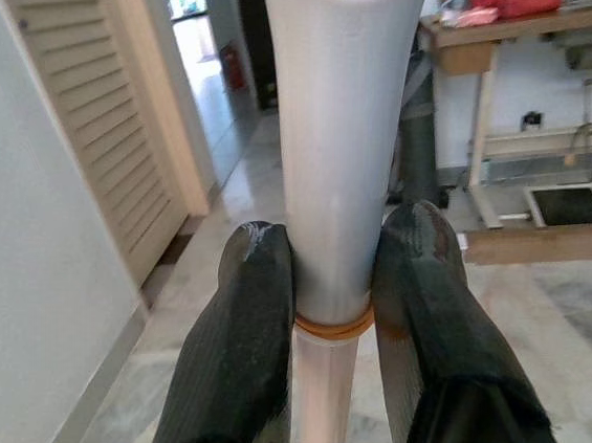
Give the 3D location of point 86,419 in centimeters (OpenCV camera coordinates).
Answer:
(-51.3, 48.4, 104.3)

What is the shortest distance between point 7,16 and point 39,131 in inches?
9.88

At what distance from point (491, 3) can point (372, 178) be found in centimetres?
129.3

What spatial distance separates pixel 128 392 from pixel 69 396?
0.519 feet

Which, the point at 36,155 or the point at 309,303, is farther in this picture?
the point at 36,155

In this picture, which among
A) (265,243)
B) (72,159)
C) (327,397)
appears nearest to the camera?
(265,243)

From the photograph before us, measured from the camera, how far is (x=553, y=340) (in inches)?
41.02

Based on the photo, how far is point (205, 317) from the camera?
0.225ft

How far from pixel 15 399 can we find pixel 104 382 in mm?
273

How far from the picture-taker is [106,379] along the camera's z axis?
1128mm

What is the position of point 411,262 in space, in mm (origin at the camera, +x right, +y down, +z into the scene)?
(22, 8, 81)

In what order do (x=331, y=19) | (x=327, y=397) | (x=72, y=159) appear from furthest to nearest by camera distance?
1. (x=72, y=159)
2. (x=327, y=397)
3. (x=331, y=19)

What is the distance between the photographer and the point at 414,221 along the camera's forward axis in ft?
0.305

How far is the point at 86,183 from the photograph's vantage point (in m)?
1.114

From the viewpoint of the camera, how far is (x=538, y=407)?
61 mm

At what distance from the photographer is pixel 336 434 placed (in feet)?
0.466

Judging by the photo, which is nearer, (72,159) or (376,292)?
(376,292)

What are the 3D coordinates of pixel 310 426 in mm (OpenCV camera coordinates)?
(5, 67, 138)

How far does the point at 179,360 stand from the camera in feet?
0.215

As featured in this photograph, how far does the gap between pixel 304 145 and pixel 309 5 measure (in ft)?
0.074

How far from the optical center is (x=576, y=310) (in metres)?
1.108

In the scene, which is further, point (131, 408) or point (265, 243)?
point (131, 408)

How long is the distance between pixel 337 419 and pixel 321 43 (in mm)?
117
